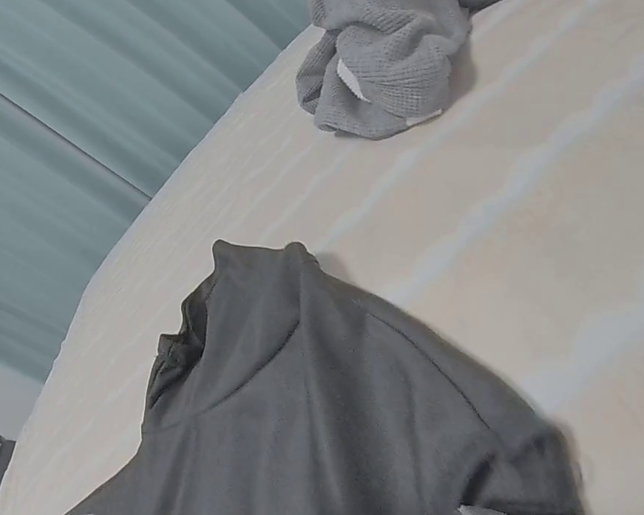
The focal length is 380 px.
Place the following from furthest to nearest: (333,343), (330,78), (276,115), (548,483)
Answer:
(276,115), (330,78), (333,343), (548,483)

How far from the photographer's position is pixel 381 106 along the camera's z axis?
25.8 cm

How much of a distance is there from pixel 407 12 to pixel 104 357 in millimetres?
539

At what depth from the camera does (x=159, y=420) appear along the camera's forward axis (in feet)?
0.792

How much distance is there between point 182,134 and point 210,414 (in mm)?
1424

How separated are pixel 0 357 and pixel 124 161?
169.3cm

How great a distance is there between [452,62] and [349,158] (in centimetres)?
10.8

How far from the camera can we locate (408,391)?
0.432ft

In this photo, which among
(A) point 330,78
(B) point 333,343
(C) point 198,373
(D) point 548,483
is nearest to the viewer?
(D) point 548,483

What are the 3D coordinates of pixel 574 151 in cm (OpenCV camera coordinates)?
(10.9, -4.8, 15.3)

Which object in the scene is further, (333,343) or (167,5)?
(167,5)

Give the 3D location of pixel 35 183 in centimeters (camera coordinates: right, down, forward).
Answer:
(-121.8, -37.0, 139.1)

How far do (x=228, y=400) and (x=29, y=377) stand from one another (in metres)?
2.706

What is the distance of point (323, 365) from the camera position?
0.535 feet

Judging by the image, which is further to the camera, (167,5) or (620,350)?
(167,5)

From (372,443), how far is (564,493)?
0.219 ft

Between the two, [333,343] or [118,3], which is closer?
[333,343]

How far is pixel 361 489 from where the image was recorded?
11.8 centimetres

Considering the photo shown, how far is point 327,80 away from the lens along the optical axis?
314mm

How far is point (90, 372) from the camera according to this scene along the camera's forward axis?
50.1 centimetres

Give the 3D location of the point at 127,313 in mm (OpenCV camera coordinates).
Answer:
(-290, 78, 523)

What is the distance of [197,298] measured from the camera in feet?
0.983

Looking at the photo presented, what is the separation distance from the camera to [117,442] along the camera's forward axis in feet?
0.940
